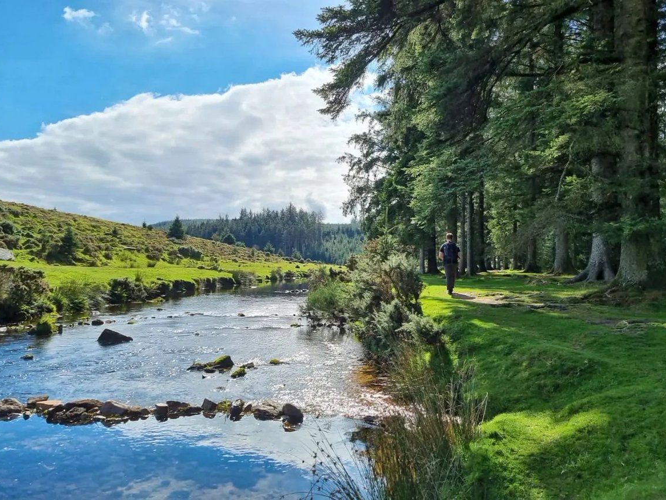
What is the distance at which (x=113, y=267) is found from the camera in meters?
46.4

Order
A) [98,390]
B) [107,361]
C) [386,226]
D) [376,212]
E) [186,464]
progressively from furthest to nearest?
[376,212] > [386,226] > [107,361] > [98,390] > [186,464]

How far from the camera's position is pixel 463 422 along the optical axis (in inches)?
242

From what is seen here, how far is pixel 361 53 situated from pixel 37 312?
19390 mm

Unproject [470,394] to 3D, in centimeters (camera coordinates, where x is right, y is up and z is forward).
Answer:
(201, -211, 668)

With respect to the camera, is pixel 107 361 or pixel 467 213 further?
pixel 467 213

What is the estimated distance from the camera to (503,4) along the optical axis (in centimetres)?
1450

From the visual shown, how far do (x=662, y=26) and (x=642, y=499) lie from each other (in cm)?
1645

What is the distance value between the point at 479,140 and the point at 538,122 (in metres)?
2.54

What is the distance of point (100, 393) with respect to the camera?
1134 centimetres

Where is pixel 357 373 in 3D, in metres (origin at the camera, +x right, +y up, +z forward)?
(0.67, -3.45, 12.79)

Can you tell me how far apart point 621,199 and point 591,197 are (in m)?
1.83

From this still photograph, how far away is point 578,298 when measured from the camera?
13.7 m

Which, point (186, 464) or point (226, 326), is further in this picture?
point (226, 326)

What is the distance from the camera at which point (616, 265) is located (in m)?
17.6

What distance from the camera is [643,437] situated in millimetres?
4929

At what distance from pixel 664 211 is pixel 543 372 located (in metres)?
11.1

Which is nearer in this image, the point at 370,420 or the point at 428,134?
the point at 370,420

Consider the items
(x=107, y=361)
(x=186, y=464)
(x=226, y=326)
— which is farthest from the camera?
(x=226, y=326)

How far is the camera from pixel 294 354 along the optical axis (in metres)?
15.9

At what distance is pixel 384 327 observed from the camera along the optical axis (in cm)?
1220

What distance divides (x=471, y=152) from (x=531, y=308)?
5455 millimetres

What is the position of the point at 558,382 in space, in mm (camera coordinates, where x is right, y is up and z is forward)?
(3387, -1994, 6910)
